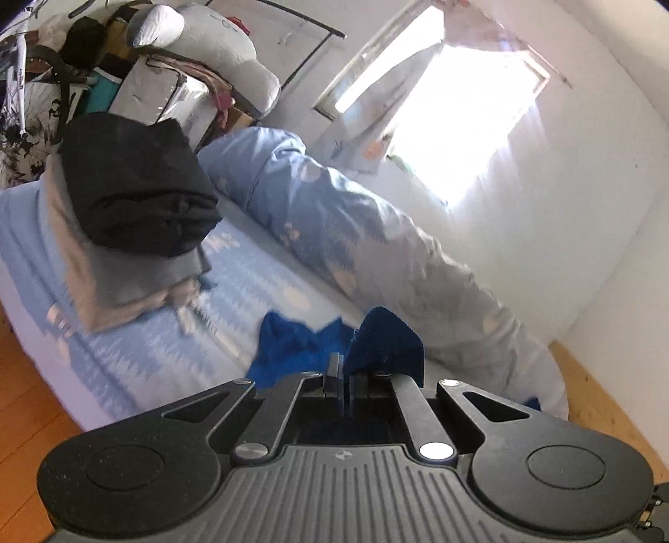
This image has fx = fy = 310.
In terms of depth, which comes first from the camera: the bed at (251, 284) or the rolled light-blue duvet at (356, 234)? The bed
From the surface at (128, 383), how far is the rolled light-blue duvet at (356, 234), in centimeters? 73.7cm
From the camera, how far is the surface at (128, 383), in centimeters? 27.8cm
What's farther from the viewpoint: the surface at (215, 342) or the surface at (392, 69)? The surface at (392, 69)
